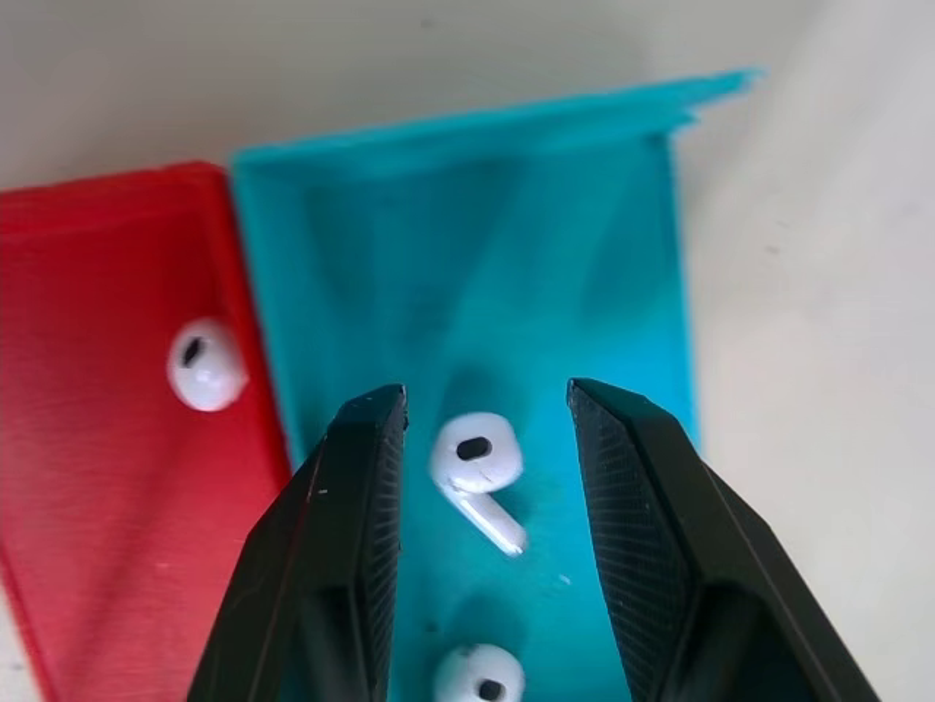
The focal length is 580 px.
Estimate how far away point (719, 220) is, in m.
0.117
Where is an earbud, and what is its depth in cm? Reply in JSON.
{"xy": [475, 454], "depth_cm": 11.2}
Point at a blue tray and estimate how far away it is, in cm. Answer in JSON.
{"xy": [482, 259], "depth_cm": 11.5}
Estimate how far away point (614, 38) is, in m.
0.112
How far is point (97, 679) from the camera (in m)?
0.123
